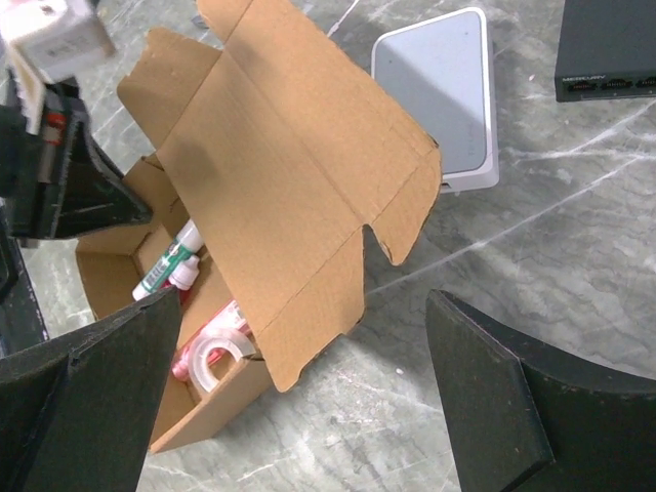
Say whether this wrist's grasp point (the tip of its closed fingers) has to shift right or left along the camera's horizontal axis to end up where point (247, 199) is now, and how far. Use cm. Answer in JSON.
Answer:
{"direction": "left", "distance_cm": 3.9}

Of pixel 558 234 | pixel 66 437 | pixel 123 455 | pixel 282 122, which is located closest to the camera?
pixel 66 437

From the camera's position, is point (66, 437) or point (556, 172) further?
point (556, 172)

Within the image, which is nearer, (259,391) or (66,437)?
(66,437)

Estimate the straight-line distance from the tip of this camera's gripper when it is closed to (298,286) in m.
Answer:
0.08

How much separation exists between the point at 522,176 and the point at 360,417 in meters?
0.16

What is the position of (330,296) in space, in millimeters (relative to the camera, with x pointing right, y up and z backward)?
(1, -23, -201)

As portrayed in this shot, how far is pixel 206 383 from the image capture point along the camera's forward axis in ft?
0.97

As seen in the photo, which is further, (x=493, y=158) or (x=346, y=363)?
(x=346, y=363)

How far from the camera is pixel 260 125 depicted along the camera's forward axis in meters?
0.26

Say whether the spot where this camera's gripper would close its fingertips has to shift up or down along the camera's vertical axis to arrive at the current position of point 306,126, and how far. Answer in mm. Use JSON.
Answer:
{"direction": "up", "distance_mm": 82}

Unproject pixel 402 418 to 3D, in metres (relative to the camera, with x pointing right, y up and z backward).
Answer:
(0.041, -0.095, -0.245)

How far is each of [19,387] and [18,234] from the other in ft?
0.82

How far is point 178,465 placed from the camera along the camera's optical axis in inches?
12.31

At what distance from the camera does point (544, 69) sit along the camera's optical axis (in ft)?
0.82

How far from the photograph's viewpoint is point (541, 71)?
0.818 ft

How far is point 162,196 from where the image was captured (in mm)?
352

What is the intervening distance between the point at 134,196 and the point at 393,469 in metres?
0.26

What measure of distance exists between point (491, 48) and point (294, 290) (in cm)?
17.6

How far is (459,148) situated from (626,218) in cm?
8.7

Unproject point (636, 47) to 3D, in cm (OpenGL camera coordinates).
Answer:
(14.3, 9.2, -20.6)

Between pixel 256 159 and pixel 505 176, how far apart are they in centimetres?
14.1

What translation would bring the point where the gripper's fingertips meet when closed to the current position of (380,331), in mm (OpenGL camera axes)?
(39, -32, -113)

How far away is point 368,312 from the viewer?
10.55 inches

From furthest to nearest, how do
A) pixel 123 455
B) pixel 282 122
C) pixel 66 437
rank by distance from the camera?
pixel 282 122
pixel 123 455
pixel 66 437

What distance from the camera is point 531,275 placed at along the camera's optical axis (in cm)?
22.9

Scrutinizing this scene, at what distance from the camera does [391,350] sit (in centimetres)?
25.6
